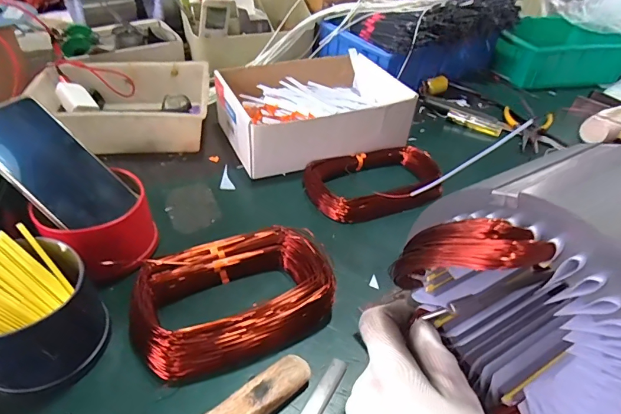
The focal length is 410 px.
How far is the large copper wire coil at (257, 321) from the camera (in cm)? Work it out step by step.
Edge pixels: (129, 333), (333, 270)
Real size ≈ 19.5 cm
Apparent size = √((333 − 129)² + (333 − 270)²) = 214 px
Depth = focal length × real size ÷ apparent size = 410 × 19.5 ÷ 214 = 37.4 cm
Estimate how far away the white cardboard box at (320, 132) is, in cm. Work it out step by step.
Edge pixels: (219, 125), (417, 97)
Real size ≈ 29.0 cm
Apparent size = √((417 − 219)² + (125 − 97)²) = 200 px
Depth = focal length × real size ÷ apparent size = 410 × 29.0 ÷ 200 = 59.5 cm
